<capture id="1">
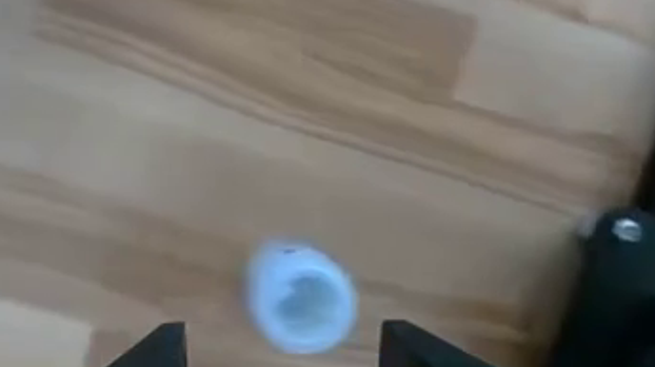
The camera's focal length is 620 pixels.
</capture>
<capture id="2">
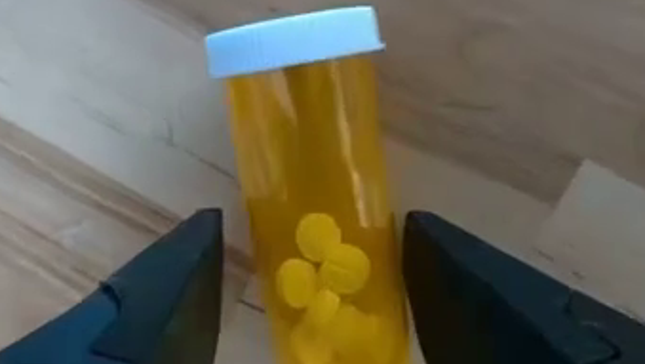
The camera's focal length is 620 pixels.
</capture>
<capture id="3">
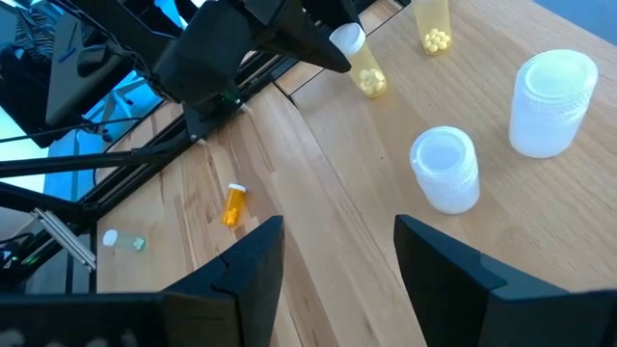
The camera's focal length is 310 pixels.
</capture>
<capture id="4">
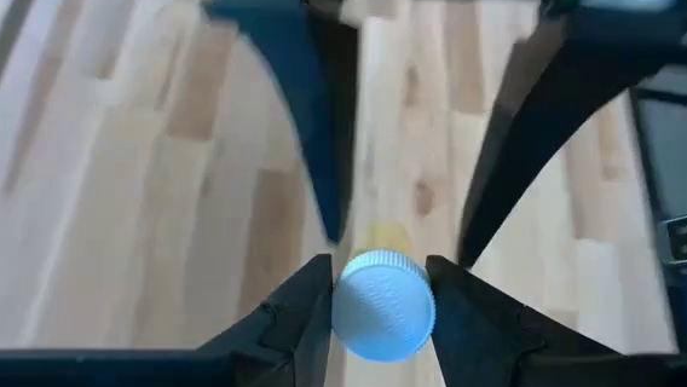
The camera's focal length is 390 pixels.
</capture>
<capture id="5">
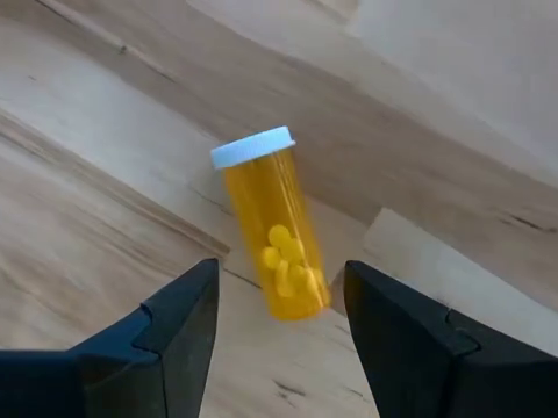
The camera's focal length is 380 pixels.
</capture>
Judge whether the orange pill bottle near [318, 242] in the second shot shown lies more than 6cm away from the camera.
Yes
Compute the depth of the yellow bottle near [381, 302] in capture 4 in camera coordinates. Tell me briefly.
8.9cm, roughly.
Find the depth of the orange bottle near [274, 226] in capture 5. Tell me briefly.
12.4cm, roughly.
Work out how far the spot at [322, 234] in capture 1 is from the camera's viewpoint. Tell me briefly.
That's 26.0cm.
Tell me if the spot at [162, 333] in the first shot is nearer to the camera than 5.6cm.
No
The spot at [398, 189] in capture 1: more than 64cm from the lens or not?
No
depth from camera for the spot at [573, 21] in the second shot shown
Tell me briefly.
Estimated at 10.4cm.
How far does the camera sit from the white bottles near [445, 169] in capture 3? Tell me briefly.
Looks like 16.1cm.
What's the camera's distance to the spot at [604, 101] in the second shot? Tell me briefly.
Roughly 10.6cm from the viewpoint.
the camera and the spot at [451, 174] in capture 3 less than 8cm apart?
No
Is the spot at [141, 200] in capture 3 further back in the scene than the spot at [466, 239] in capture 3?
Yes
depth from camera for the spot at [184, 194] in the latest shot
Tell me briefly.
That's 14.3cm.
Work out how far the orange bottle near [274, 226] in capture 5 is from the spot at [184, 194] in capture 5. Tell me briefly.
Around 4.1cm, point to point.
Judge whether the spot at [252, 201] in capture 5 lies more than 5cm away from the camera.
Yes
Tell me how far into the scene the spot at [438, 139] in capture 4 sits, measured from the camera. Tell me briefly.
38.8cm, roughly.
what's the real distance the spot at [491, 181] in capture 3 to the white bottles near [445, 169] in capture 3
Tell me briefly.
It's about 6.2cm.
